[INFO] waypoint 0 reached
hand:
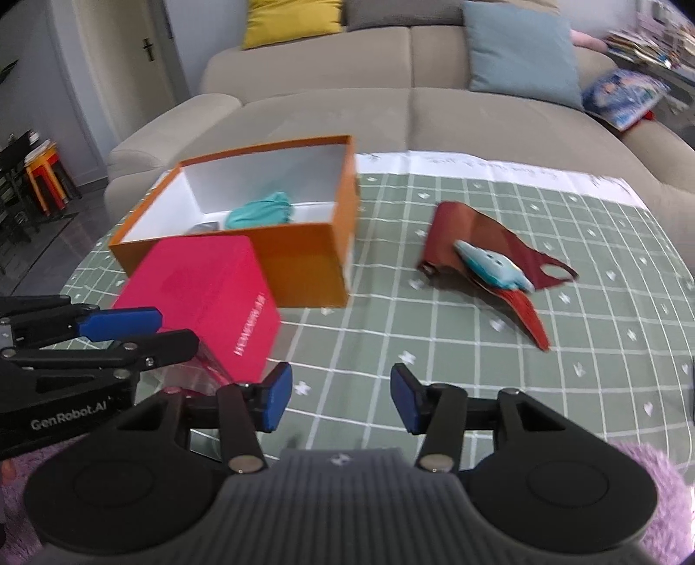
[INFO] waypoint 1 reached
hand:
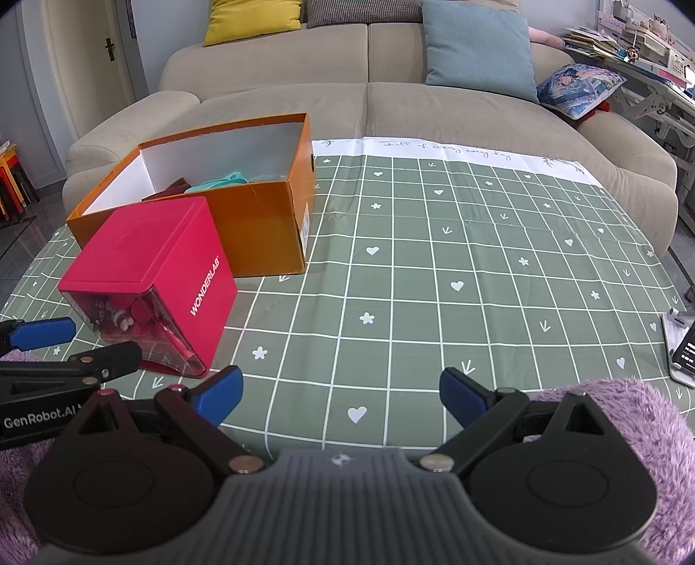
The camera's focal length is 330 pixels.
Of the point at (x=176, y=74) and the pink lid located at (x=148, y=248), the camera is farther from the point at (x=176, y=74).
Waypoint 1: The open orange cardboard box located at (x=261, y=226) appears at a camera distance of 30 cm.
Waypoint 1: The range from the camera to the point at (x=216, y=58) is 103 cm.
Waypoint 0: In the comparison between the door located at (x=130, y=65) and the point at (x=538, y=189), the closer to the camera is the point at (x=538, y=189).
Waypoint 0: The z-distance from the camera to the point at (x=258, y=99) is 117 cm.
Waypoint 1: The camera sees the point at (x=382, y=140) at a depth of 60 cm.
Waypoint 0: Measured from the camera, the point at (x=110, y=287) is 44 cm away.
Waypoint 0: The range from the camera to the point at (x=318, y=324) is 34 cm.
